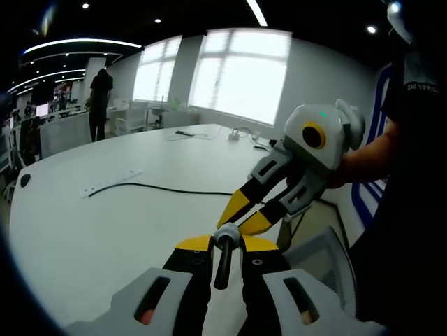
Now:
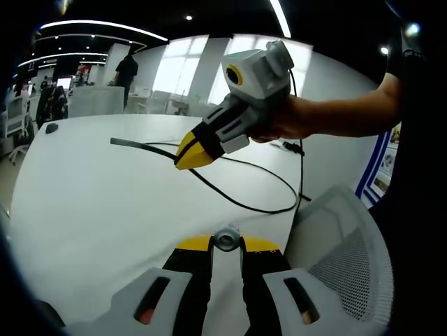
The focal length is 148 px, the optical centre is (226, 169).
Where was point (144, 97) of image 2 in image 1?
[124, 109]
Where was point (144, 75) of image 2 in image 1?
[122, 86]
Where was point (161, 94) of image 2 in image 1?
[140, 104]
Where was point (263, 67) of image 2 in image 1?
moved
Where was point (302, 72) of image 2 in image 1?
[282, 61]
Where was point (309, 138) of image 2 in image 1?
hidden
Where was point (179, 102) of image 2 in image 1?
[159, 109]
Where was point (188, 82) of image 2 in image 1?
[166, 87]
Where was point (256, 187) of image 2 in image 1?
hidden
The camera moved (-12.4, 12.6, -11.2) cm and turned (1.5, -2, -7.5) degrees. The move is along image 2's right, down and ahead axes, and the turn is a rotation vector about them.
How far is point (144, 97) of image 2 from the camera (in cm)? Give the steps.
Same point in image 1: (124, 109)
Lens distortion: too large to triangulate
Depth by eye ≈ 278.7 cm
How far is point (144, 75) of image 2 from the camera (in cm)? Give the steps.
Same point in image 1: (122, 86)
Lens distortion: too large to triangulate
Depth by eye ≈ 407.5 cm
